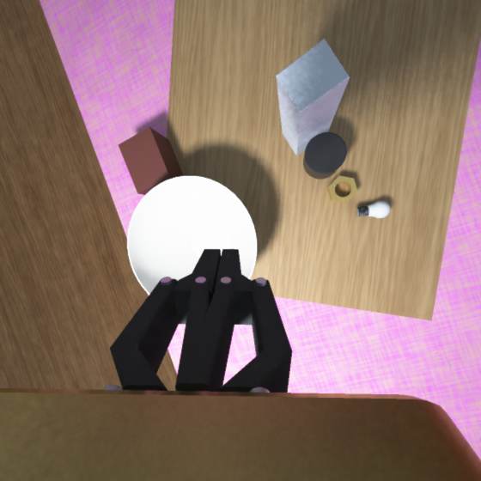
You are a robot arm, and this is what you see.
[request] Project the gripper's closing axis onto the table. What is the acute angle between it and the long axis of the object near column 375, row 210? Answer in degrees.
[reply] 6 deg
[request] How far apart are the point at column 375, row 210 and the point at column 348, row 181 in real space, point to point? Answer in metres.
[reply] 0.05 metres
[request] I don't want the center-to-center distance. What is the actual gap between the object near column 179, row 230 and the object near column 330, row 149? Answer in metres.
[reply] 0.10 metres
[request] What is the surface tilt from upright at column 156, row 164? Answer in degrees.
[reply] 90 deg
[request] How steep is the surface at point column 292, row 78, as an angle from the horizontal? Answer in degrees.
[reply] 0 deg
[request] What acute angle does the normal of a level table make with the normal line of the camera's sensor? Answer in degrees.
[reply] 13 deg
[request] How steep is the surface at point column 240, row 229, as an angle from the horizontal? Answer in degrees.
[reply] 51 deg
